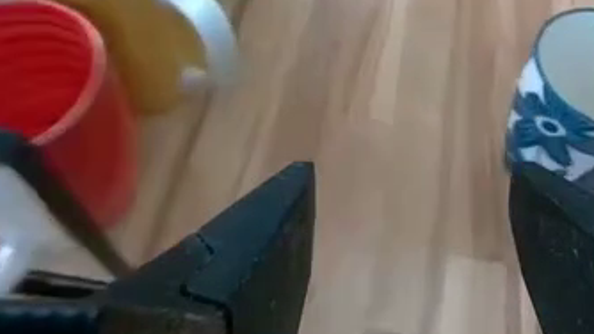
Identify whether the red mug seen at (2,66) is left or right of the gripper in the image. Pretty sure it's left.
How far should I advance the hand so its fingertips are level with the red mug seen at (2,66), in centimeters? Approximately 15 cm.
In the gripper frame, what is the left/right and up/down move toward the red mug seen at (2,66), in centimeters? Shift 17 cm left and 2 cm down.
